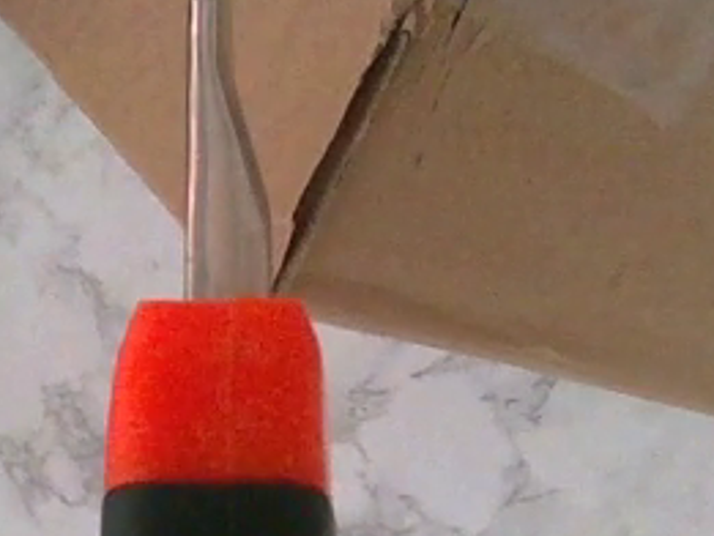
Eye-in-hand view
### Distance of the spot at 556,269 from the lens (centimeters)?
15.5 cm

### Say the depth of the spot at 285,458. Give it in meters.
0.064 m

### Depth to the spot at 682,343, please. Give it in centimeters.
18.2 cm

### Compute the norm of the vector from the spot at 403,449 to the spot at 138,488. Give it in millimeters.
270 mm

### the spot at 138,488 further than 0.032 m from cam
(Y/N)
Y

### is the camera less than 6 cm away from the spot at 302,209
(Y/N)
N

